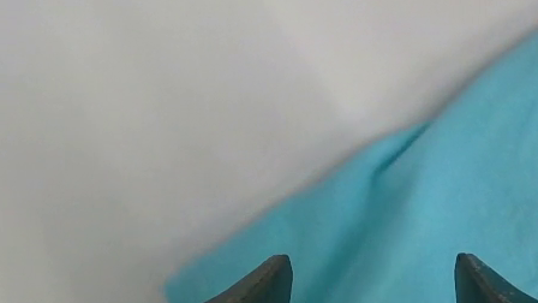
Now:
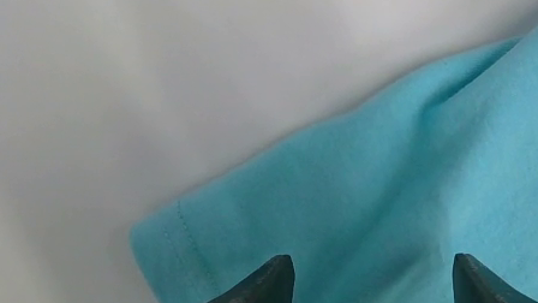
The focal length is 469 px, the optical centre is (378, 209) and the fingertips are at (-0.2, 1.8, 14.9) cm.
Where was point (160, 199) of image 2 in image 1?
[184, 259]
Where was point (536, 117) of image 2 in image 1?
[458, 171]
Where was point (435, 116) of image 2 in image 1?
[382, 179]
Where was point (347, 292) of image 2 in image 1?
out of view
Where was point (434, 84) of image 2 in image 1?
[378, 156]
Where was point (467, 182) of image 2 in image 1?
[415, 224]
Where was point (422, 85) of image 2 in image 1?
[370, 158]
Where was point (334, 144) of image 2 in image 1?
[311, 206]
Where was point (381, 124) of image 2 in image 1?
[344, 189]
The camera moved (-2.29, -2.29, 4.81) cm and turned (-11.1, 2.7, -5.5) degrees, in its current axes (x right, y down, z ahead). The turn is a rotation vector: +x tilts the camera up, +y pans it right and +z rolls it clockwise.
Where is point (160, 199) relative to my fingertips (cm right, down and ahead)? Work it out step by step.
Match in image 1: (184, 259)
Lens distortion: small
With the camera's turn undone = (184, 259) rotated by (11.1, -2.7, 5.5) degrees = (158, 148)
Shift in y = 148 − 199 = -51 px
Pixels from centre = 148 − 209 = -61 px
Depth = (focal length × move down − pixels from centre × move ahead) ÷ shift = (469 × (-2.29) − (-61) × 4.81) ÷ (-51) = (-1074.01 − (-293.41)) ÷ (-51) = -780.6 ÷ (-51) = 15.3 cm
Right of the camera = (x − centre x) × depth ÷ focal length = (160 − 378) × 15.3 ÷ 469 = -7.1 cm
Down from the camera = (y − centre y) × depth ÷ focal length = (199 − 209) × 15.3 ÷ 469 = -0.3 cm
From the fingertips = (right, down, depth) − fingertips = (-7.1, -0.3, 15.3) − (-0.2, 1.8, 14.9) = (-6.9, -2.1, 0.4) cm
Would the fingertips close on that exact spot? no
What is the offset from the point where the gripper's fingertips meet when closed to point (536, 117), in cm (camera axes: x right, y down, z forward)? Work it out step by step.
Match in image 1: (458, 171)
Lens distortion: small
With the camera's turn undone = (458, 171) rotated by (11.1, -2.7, 5.5) degrees = (445, 85)
Shift in x = 445 − 536 = -91 px
Pixels from centre = 445 − 378 = 67 px
Depth = (focal length × move right − pixels from centre × move ahead) ÷ shift = (469 × (-2.29) − 67 × 4.81) ÷ (-91) = (-1074.01 − 322.27) ÷ (-91) = -1396.28 ÷ (-91) = 15.3 cm
Right of the camera = (x − centre x) × depth ÷ focal length = (536 − 378) × 15.3 ÷ 469 = 5.2 cm
Down from the camera = (y − centre y) × depth ÷ focal length = (117 − 209) × 15.3 ÷ 469 = -3.0 cm
From the fingertips = (right, down, depth) − fingertips = (5.2, -3.0, 15.3) − (-0.2, 1.8, 14.9) = (5.4, -4.8, 0.4) cm
Would the fingertips close on that exact spot? no
